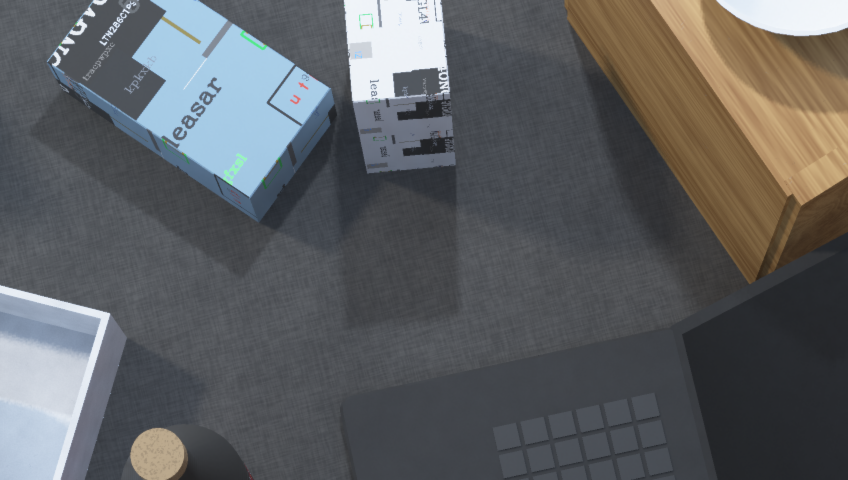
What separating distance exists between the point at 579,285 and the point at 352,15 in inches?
10.25

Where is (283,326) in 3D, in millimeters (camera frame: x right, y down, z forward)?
(-96, 59, 1752)

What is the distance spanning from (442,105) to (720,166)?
181 millimetres

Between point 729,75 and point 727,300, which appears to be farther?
point 727,300

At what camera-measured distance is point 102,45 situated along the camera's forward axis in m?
1.739

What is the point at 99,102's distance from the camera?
1747mm

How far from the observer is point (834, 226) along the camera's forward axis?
1.657 meters

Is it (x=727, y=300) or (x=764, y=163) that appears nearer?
(x=764, y=163)

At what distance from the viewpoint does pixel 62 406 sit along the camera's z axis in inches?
68.51

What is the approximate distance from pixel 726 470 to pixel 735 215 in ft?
0.552

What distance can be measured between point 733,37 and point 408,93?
21.1 cm

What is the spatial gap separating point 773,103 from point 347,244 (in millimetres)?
360

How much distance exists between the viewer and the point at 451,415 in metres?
1.720

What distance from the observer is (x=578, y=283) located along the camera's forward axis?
175.2cm

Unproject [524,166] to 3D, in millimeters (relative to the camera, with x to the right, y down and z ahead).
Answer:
(70, -51, 1774)

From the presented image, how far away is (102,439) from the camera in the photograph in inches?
68.37

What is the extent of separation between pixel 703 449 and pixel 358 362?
0.240m

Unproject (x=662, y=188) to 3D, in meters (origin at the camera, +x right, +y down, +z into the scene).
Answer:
(0.164, -0.035, 1.767)

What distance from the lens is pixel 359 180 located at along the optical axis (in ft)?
5.825

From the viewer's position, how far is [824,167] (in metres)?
1.521

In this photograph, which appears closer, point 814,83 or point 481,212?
point 814,83
